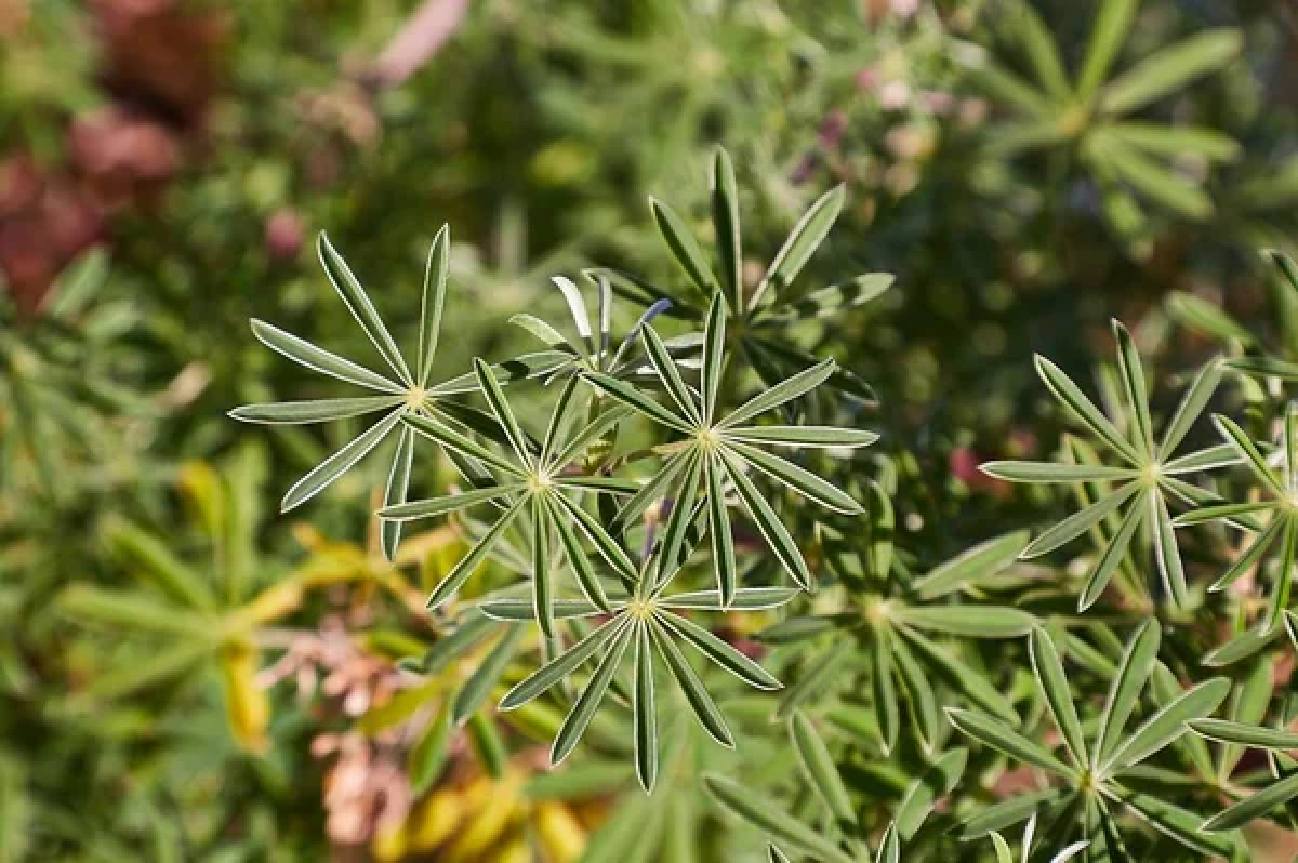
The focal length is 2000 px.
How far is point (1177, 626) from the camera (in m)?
0.442
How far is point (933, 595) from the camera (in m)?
0.430
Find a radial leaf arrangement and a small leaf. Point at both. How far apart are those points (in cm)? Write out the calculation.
Radial leaf arrangement: pixel (381, 388), depth ≈ 37.8 cm
Small leaf: pixel (645, 712), depth ≈ 37.8 cm
Difference across the image ≈ 7.9 cm
Depth difference = 37.8 - 37.8 = 0.0 cm
Total distance = sqrt(difference across the image^2 + depth difference^2) = sqrt(7.9^2 + 0.0^2) = 7.9 cm
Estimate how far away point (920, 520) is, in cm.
45.7
